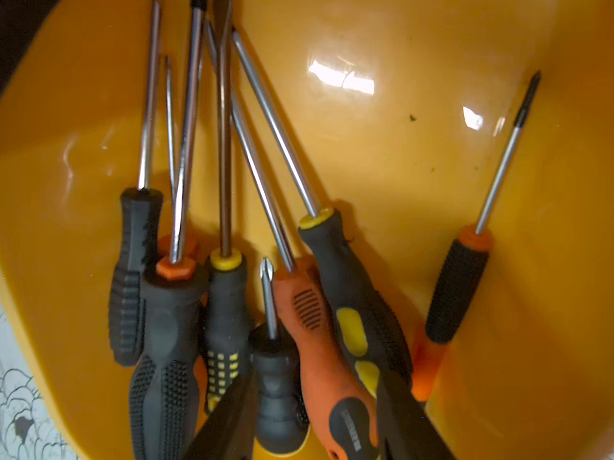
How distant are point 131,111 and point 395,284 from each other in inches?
4.84

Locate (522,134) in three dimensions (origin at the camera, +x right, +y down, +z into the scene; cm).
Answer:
(7.0, -2.9, 9.9)

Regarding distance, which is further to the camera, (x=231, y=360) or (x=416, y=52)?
(x=231, y=360)

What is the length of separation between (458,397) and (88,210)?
152mm

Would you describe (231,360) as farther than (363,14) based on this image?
Yes

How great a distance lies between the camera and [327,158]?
0.120 meters

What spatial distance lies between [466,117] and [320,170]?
0.054m

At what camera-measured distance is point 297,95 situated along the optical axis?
11.4 centimetres

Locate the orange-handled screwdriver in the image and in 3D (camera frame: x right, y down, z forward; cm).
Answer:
(323, 345), at (0.7, 4.4, 13.3)

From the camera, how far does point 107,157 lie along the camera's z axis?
4.65 inches

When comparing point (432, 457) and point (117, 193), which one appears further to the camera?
point (117, 193)

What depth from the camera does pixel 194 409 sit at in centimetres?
14.4

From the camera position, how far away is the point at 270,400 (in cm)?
15.1

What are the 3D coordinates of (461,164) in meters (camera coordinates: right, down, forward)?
(0.054, -0.022, 0.109)

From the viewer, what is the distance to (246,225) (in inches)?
5.62

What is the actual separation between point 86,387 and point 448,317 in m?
0.149

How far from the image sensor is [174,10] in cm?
10.9

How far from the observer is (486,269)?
114 millimetres
